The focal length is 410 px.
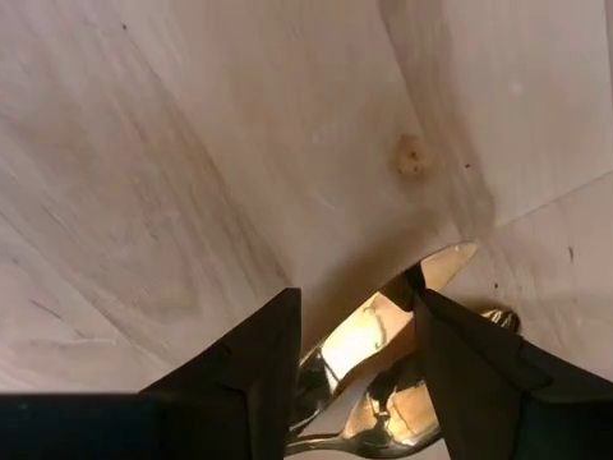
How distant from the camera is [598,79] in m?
0.10

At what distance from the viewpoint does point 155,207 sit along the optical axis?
3.79 inches

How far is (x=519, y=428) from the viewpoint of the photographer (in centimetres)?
5.9

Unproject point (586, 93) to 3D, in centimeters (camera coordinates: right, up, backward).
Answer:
(6.8, 3.3, -9.7)

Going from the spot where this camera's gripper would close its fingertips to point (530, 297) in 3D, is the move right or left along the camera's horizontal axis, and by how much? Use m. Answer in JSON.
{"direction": "right", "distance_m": 0.055}

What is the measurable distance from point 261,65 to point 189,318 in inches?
2.66

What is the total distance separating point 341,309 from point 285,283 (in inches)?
0.76

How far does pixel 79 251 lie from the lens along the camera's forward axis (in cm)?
9.9

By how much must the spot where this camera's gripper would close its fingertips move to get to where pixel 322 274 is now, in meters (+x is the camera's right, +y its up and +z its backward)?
(-0.011, 0.008, -0.003)

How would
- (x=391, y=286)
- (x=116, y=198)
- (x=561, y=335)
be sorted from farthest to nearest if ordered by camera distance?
(x=561, y=335)
(x=391, y=286)
(x=116, y=198)

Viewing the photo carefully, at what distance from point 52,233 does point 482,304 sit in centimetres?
11.8

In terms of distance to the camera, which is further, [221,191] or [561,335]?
[561,335]

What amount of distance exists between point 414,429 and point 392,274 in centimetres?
6.0

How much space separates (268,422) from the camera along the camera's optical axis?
0.227ft

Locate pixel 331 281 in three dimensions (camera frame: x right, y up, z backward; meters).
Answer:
(0.007, -0.014, -0.113)

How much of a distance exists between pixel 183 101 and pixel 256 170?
0.02 m

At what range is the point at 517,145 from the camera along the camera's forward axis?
101 millimetres

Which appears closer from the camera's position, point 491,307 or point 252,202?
point 252,202

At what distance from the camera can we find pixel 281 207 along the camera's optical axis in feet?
0.33

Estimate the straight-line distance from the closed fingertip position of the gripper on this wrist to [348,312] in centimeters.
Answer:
1.2

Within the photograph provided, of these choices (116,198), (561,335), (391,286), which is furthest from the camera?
(561,335)

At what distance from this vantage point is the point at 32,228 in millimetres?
95

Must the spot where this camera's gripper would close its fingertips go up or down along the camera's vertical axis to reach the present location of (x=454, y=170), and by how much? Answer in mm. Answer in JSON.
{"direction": "up", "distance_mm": 35}

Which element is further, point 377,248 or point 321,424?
point 321,424

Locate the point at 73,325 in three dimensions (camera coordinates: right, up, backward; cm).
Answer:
(-6.0, -2.5, -10.9)

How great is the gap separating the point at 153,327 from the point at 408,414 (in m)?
0.09

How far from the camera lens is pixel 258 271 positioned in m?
0.11
